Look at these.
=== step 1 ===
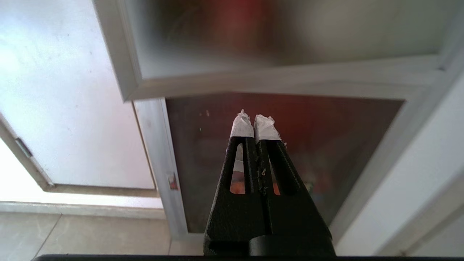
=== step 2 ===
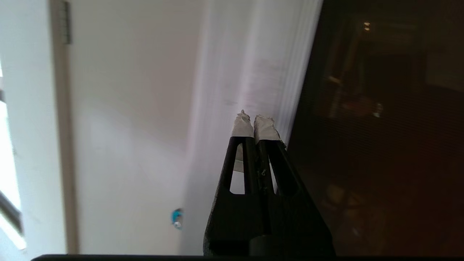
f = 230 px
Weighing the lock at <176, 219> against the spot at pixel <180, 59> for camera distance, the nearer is the spot at pixel <180, 59>.
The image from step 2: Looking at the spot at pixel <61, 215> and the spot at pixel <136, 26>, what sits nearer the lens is the spot at pixel <136, 26>.
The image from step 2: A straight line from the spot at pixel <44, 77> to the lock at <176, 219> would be 578 millimetres long.
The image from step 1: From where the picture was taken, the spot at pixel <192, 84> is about 350 millimetres away.
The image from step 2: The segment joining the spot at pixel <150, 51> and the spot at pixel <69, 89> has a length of 354 millimetres.
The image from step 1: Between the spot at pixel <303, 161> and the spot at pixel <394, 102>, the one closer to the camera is the spot at pixel <394, 102>.
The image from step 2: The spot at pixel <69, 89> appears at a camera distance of 670 millimetres.
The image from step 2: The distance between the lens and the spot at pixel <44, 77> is 679 millimetres.
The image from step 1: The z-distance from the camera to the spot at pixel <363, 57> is 462 millimetres.
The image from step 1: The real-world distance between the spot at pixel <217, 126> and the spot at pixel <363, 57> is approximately 347 millimetres.
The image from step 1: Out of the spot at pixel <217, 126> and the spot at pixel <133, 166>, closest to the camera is the spot at pixel <217, 126>.
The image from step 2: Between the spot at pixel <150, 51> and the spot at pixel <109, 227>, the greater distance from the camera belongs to the spot at pixel <109, 227>.
